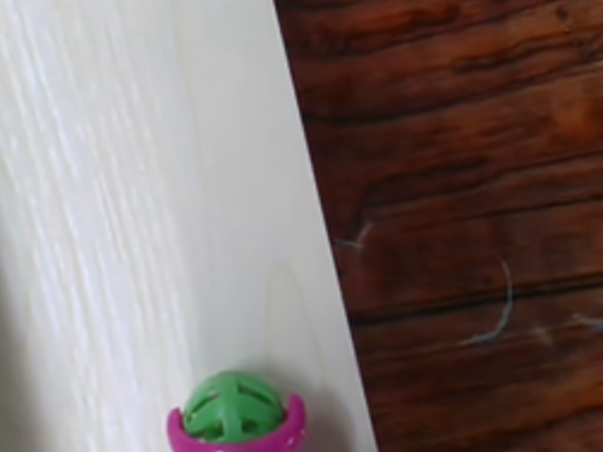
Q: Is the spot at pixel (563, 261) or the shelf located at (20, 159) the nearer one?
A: the shelf located at (20, 159)
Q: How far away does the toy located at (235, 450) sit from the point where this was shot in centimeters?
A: 26.8cm
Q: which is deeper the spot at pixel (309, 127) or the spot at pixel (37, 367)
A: the spot at pixel (309, 127)
